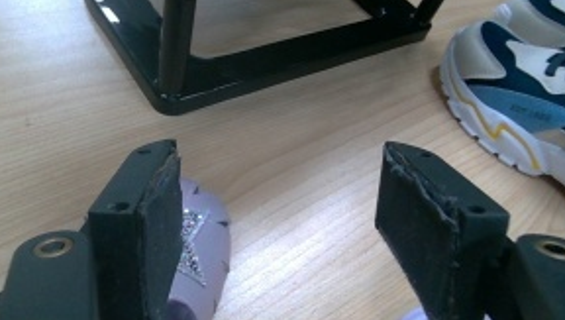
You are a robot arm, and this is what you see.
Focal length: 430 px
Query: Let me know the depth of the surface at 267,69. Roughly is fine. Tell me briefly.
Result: The camera is separated from the surface at 267,69 by 29 centimetres.
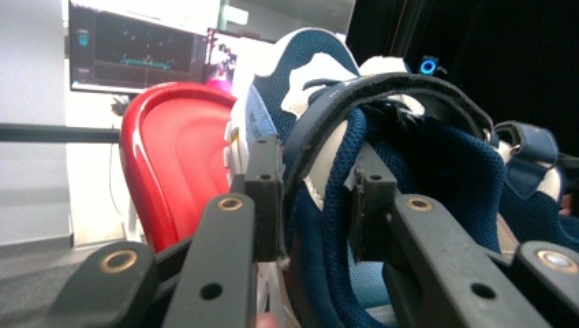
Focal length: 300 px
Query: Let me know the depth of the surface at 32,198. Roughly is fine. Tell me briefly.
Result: The camera is separated from the surface at 32,198 by 129 centimetres.
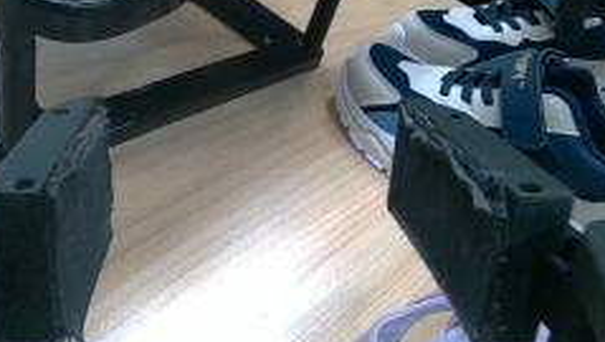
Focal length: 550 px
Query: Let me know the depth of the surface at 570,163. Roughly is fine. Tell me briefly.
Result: The camera is separated from the surface at 570,163 by 32 centimetres.
